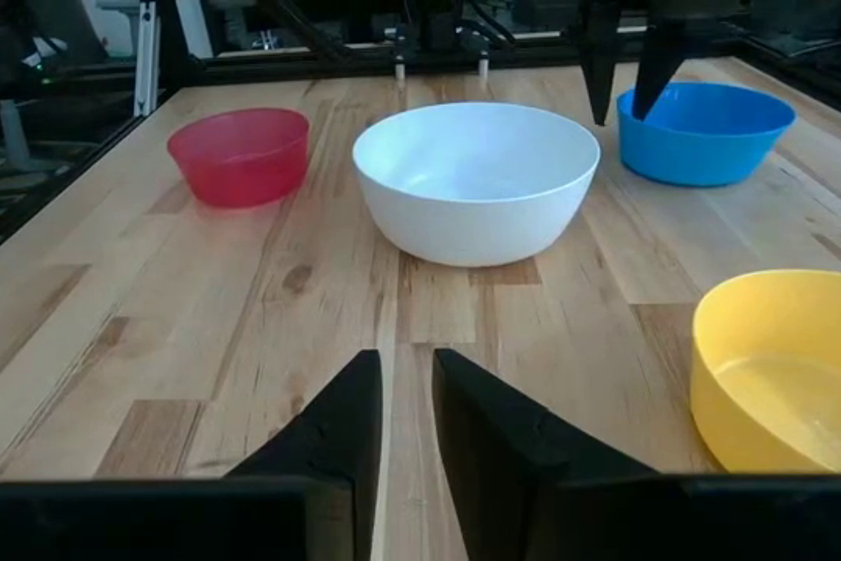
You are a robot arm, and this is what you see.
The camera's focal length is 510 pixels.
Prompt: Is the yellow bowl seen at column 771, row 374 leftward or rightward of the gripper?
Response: right

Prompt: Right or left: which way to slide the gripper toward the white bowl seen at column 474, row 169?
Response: right

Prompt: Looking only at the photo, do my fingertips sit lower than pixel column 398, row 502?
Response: no

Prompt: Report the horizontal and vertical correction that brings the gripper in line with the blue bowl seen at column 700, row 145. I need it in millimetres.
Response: 235 right, 21 up

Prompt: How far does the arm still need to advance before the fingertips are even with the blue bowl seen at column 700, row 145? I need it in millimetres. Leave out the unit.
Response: 277

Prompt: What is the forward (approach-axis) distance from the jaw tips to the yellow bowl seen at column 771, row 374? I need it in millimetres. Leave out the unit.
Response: 115

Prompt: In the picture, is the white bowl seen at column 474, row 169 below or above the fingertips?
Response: above

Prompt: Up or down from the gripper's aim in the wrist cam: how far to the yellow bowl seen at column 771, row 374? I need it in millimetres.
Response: 71 down

